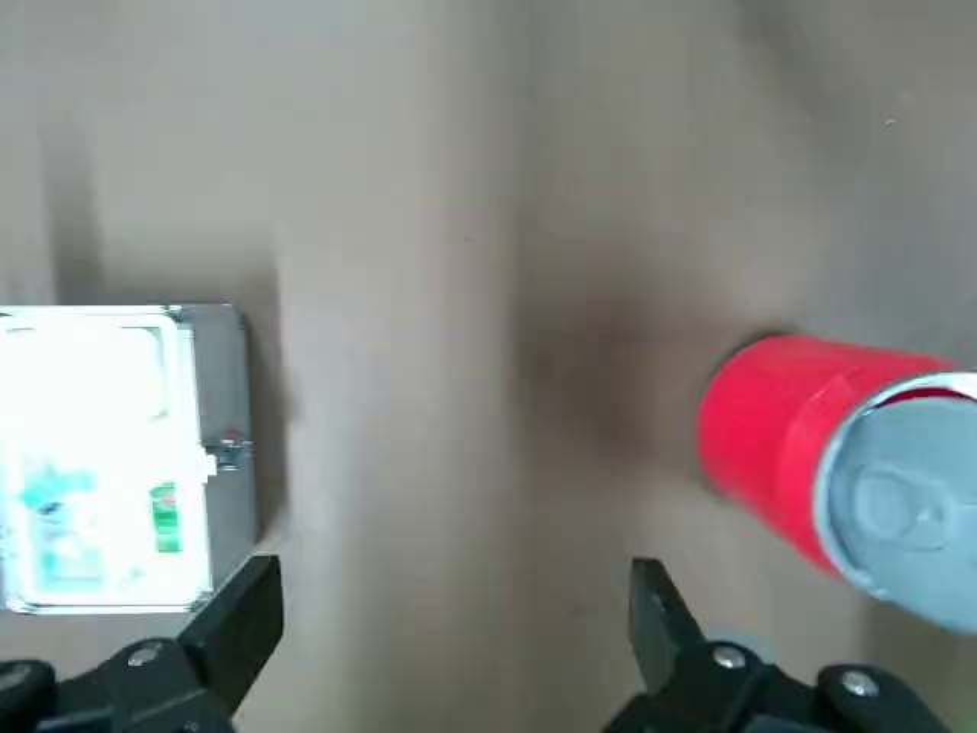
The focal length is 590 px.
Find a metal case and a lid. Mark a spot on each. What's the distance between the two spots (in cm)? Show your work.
Metal case: pixel (127, 472), depth ≈ 49.4 cm
Lid: pixel (904, 477), depth ≈ 38.5 cm
Gap in the image plane ≈ 57.7 cm
Depth gap = 49.4 - 38.5 = 10.9 cm
Distance = √(gap in the image plane² + depth gap²) = √(57.7² + 10.9²) = 58.7 cm
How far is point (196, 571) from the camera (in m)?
0.486
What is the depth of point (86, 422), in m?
0.471
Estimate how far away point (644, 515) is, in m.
0.608
